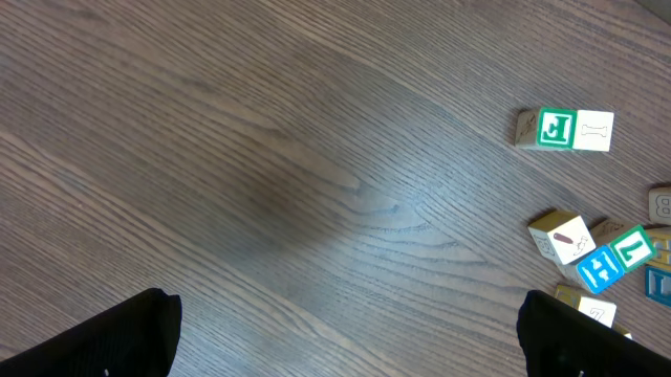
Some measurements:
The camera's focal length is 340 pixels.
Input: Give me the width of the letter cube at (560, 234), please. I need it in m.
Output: approx. 0.039 metres
